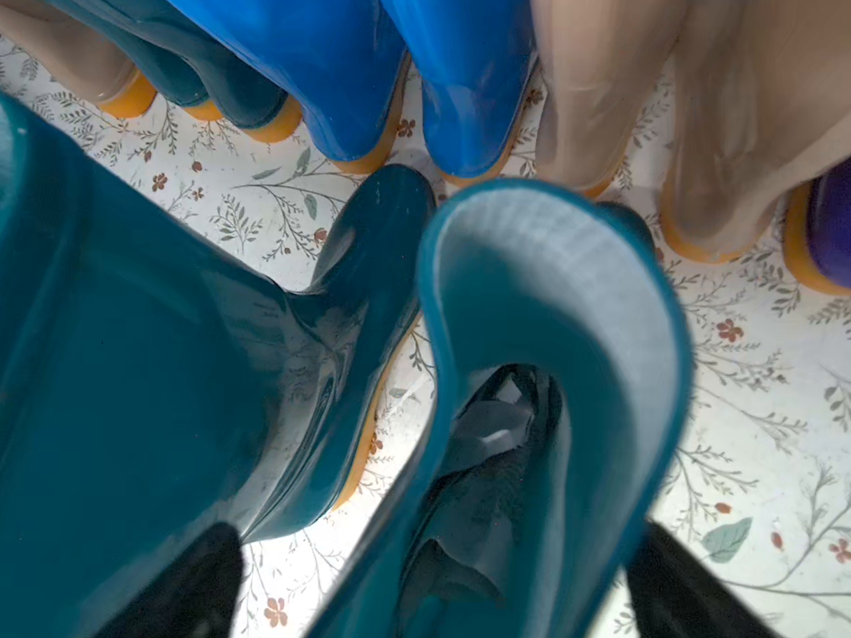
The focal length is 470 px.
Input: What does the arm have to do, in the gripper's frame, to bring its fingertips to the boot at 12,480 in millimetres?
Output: Left 97mm; up 3mm; forward 13mm.
